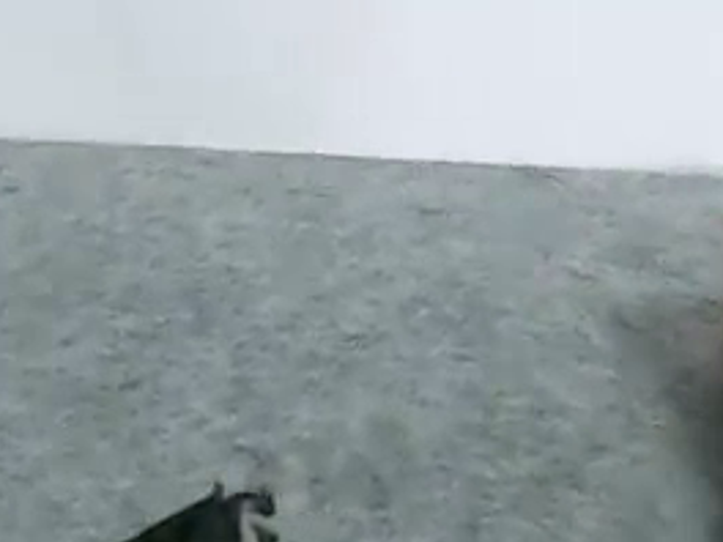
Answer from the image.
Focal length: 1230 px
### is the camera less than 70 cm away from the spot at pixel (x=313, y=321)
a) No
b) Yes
b)

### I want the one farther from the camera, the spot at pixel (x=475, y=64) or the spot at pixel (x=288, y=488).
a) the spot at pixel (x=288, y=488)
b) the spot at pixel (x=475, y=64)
b)

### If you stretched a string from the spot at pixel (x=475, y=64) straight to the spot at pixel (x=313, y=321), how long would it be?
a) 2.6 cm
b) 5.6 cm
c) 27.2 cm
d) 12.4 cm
d)

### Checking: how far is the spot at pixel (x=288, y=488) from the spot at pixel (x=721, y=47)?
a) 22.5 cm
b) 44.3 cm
a)

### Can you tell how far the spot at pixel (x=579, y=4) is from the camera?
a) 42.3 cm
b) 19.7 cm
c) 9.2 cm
a)

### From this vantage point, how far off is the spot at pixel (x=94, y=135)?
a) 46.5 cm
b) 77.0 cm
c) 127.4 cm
a)

